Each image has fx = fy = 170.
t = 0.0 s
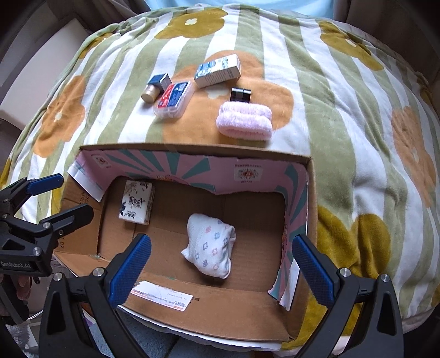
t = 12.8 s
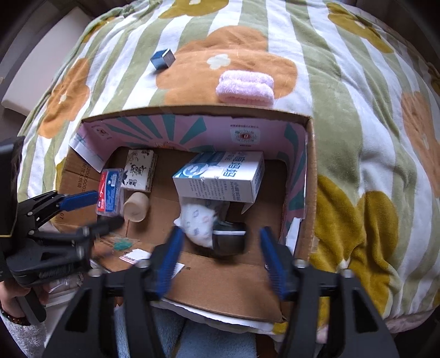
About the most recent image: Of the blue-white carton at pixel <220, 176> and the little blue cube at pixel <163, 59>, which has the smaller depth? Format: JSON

{"answer": "blue-white carton"}

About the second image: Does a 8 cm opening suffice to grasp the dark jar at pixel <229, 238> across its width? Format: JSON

{"answer": true}

